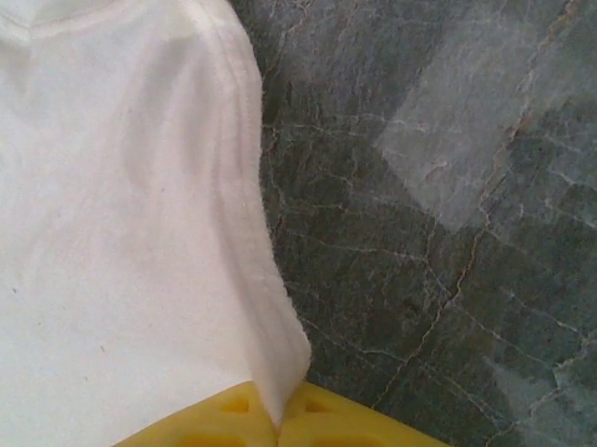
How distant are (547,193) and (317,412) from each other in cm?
7.9

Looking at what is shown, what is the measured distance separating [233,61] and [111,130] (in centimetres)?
5.6

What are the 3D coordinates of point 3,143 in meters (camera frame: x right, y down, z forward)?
(-0.124, -0.034, 0.199)

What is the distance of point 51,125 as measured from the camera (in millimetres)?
185

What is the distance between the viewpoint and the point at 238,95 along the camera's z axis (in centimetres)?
14.7

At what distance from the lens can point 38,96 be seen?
18.5cm

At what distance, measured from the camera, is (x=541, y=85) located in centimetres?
11.5

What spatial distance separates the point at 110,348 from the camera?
192mm

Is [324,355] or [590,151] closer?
[590,151]

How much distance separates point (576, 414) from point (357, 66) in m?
0.105

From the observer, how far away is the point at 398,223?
135mm

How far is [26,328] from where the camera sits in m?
0.212

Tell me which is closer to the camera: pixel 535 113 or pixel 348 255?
pixel 535 113

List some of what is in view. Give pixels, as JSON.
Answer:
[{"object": "sleeve", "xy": [253, 303]}]

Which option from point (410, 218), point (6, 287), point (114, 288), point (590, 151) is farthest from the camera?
point (6, 287)

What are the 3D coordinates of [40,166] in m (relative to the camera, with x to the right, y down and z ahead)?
(-0.104, -0.023, 0.192)

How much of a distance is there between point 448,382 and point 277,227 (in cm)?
6.6

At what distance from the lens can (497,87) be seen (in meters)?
0.119
